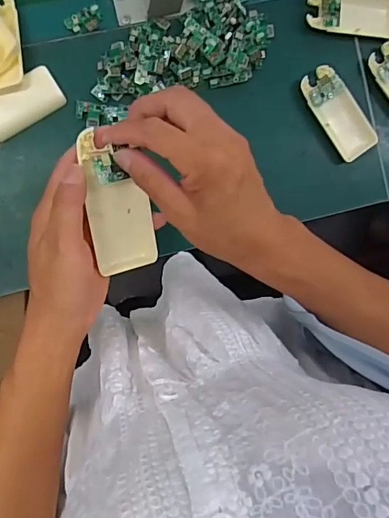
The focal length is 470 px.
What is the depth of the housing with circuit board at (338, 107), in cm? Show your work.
Edge pixels: (315, 69), (368, 150)
Real span ≈ 10.9 cm
Span in the image = sqrt((368 - 315)^2 + (150 - 69)^2) = 97 px
Depth = focal length * real span / span in the image = 470 * 10.9 / 97 = 52.8 cm
